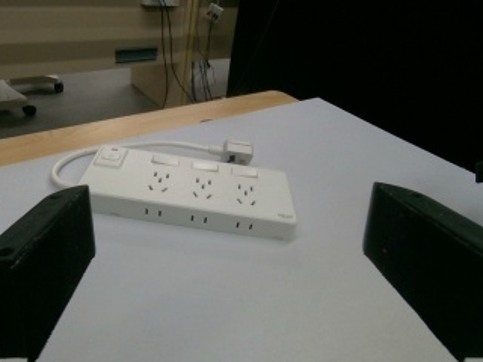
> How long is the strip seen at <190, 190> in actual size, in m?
0.210 m, roughly.
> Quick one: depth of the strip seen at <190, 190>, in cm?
Approximately 32.6 cm.
